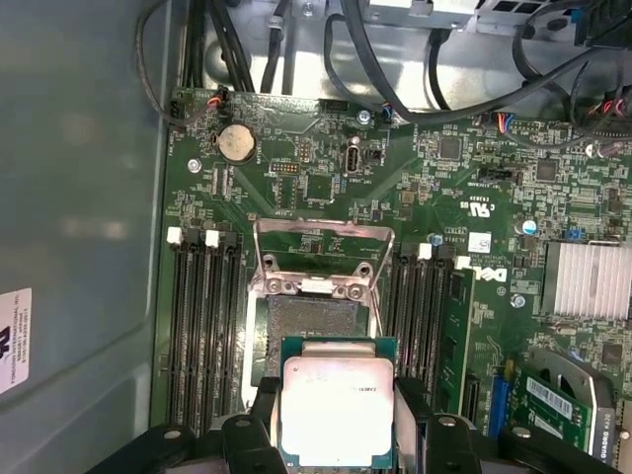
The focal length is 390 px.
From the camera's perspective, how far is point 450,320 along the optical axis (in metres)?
0.22

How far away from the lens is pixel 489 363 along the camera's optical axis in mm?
235

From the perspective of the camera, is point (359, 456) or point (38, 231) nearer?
point (38, 231)

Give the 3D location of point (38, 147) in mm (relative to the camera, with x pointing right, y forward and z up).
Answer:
(-85, 120, 29)

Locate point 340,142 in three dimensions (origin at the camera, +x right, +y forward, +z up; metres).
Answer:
(0.015, 0.228, 0.058)

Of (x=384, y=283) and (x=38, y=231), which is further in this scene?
(x=384, y=283)

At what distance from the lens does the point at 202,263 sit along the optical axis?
226mm

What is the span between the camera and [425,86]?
0.24 meters

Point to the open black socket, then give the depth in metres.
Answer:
[313, 317], 0.226 metres

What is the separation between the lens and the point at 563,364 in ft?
0.61

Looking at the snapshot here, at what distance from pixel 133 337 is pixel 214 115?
13.2 cm

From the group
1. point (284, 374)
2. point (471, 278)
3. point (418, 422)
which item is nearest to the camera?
point (418, 422)

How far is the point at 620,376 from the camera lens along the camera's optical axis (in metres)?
0.24

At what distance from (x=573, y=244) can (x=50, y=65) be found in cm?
26.3

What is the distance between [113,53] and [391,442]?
19.5 centimetres

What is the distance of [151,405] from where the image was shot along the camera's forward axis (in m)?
0.23

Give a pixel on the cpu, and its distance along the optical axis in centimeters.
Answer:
(336, 410), 15.0 centimeters

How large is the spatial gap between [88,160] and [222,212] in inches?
3.37

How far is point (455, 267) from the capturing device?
0.21 meters
